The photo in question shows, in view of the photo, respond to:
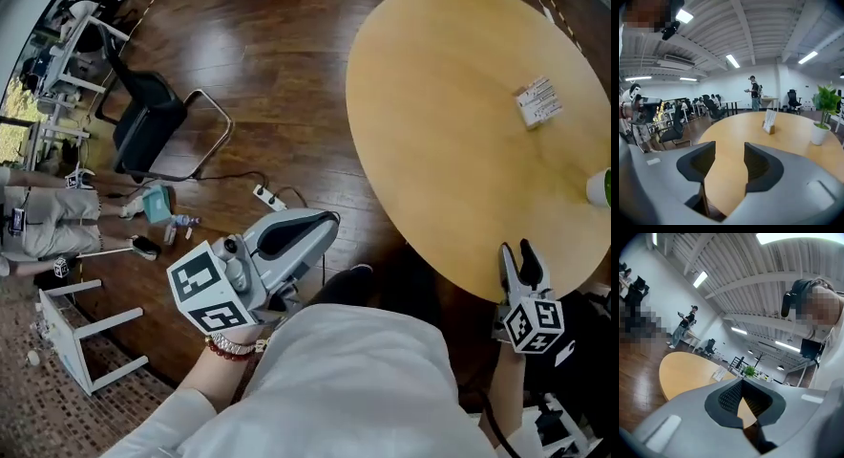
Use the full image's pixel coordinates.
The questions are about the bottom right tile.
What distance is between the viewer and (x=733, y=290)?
2.198 metres

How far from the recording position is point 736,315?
11.648ft

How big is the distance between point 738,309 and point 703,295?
2.211 m

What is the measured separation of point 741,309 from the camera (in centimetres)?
302.2

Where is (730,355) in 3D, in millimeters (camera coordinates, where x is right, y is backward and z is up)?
(-69, -6057, -908)

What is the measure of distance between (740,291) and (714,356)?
14.687 feet

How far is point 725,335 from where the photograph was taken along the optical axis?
521.1 centimetres

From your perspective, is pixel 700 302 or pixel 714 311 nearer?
pixel 700 302

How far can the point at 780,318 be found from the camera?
1.976 m

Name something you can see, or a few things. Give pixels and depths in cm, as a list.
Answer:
- card stand (719,374): 62.8 cm

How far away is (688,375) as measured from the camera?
1.437 feet

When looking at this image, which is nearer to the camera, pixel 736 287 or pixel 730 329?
pixel 736 287

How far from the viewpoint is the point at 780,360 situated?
4.364m

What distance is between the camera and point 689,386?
33.8cm

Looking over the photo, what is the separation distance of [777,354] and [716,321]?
4901 millimetres

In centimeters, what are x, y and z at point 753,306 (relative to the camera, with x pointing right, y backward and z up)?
(88.0, -240.2, 160.4)

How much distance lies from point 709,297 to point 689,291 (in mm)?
1110

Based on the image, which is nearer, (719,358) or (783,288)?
(783,288)
